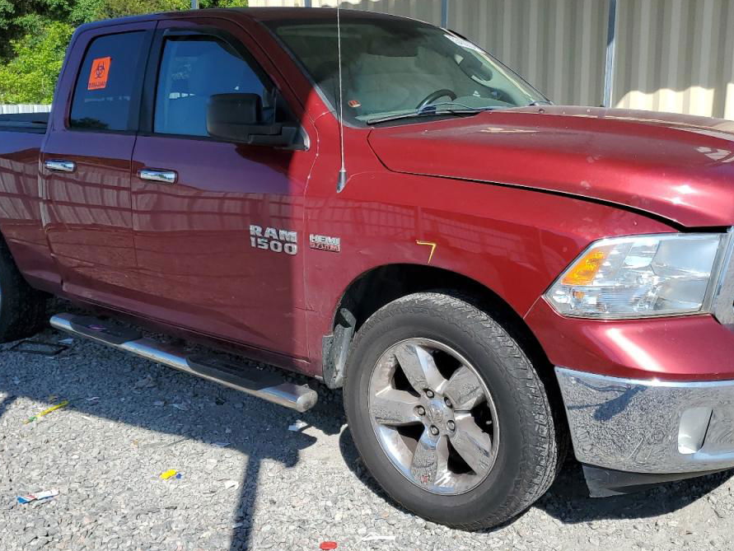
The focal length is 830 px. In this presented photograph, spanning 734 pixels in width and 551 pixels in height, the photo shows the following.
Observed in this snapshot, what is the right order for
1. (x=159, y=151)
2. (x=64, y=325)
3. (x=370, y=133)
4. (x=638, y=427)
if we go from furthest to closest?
(x=64, y=325)
(x=159, y=151)
(x=370, y=133)
(x=638, y=427)

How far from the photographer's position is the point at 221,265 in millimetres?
3820

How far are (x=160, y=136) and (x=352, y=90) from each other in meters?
1.11

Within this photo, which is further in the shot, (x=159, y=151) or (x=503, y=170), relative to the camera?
(x=159, y=151)

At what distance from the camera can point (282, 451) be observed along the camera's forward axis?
158 inches

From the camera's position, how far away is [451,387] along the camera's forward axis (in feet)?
10.1

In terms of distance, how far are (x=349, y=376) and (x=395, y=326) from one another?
0.35 meters

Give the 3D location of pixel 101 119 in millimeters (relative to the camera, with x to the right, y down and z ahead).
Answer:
(-1483, -875, 4601)

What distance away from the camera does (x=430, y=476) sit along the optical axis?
10.5 feet

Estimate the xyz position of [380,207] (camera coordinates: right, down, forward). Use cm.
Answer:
(5, -26, 316)

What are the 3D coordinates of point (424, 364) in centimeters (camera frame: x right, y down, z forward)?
(22, 34, 313)

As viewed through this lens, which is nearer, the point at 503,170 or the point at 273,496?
the point at 503,170

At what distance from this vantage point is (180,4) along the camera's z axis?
3661 cm

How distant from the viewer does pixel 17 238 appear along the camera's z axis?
17.2ft

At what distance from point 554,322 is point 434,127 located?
1091 mm

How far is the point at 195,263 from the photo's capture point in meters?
3.94

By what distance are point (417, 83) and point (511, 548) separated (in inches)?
82.9

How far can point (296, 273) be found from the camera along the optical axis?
11.5 ft

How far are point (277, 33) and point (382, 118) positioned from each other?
0.73 m

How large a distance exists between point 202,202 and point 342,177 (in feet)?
2.78

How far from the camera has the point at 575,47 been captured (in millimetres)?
9254

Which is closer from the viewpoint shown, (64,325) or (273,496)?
(273,496)

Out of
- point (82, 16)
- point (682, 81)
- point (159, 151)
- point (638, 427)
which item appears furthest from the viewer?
point (82, 16)
